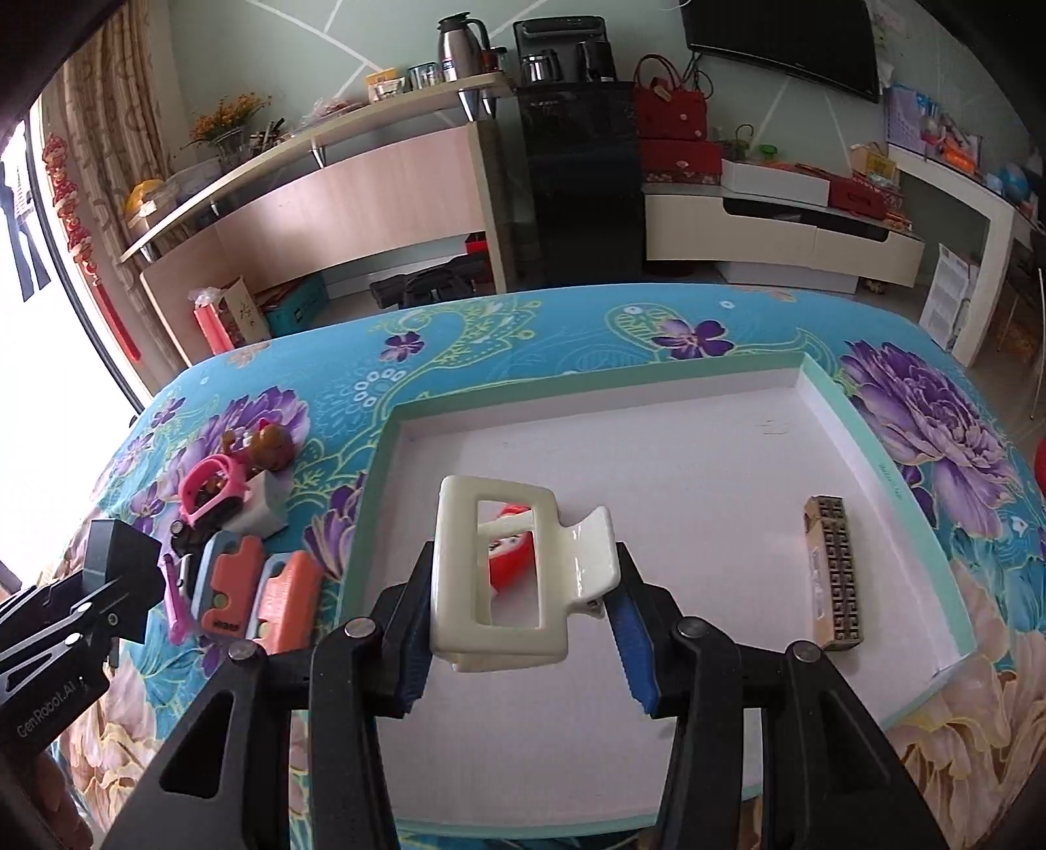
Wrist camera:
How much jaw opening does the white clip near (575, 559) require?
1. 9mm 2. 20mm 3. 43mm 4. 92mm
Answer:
3
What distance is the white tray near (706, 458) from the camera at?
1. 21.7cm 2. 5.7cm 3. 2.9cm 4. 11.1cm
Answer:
1
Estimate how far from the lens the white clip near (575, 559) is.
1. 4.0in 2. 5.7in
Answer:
1
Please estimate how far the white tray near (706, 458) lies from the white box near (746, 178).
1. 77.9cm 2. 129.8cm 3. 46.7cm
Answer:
2
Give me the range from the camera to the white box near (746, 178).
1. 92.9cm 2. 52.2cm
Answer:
1
